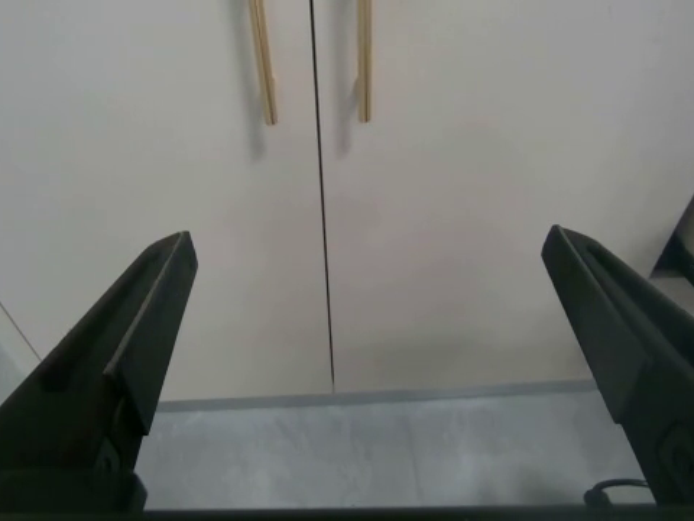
The range from the camera to the point at x=496, y=235 is 0.51 m.
The estimated depth of the point at x=382, y=145 from the camera is 0.43 m.
Measured from the camera, the point at x=258, y=472 is 0.72 m away.
